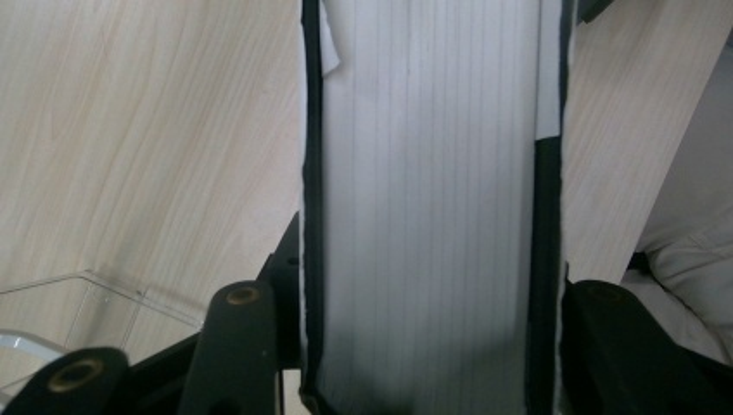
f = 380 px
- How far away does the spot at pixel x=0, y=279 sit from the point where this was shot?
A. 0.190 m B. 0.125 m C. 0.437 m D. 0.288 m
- D.
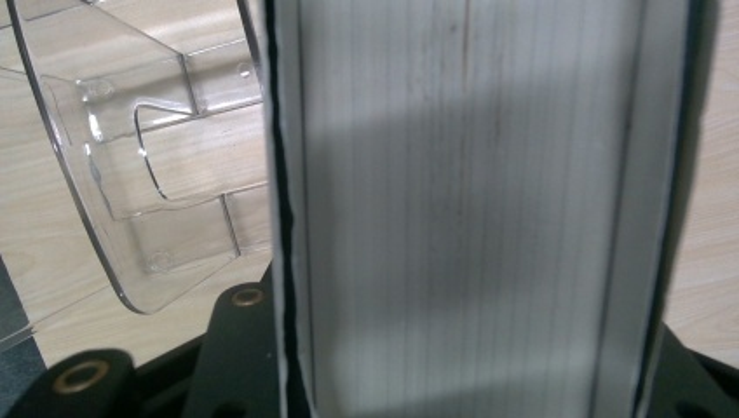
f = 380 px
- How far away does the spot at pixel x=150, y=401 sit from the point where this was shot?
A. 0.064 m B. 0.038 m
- A.
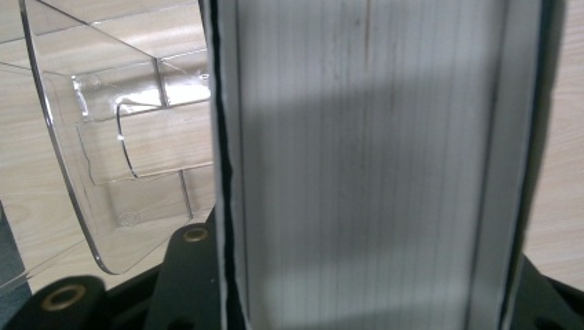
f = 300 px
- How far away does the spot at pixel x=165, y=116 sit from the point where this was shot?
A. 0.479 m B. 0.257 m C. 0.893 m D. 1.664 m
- B.
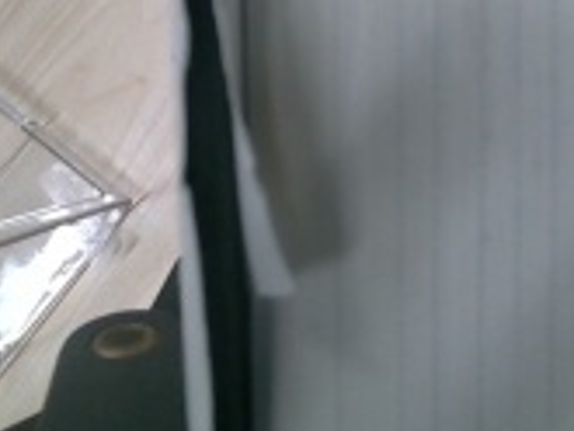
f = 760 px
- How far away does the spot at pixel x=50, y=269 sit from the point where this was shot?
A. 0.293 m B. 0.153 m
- A.
